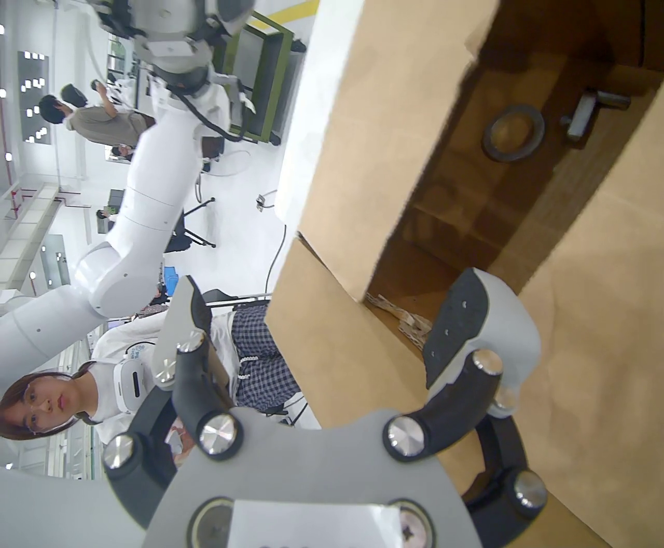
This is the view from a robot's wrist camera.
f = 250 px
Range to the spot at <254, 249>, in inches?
85.7 inches

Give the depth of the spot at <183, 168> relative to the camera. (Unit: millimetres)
343 millimetres

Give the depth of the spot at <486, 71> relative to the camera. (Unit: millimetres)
221 millimetres

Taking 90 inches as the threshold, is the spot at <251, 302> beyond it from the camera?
No

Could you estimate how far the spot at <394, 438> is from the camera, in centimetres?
5.5 centimetres

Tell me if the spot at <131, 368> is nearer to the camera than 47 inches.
Yes

